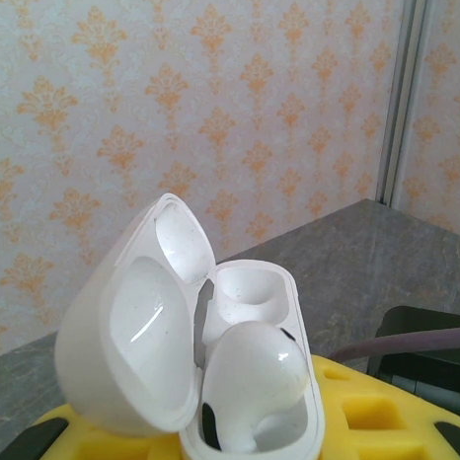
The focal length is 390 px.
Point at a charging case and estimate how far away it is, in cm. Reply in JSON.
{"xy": [128, 373], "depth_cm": 5.2}
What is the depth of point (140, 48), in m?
0.447
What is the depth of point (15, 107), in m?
0.396
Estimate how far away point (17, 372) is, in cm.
45.9
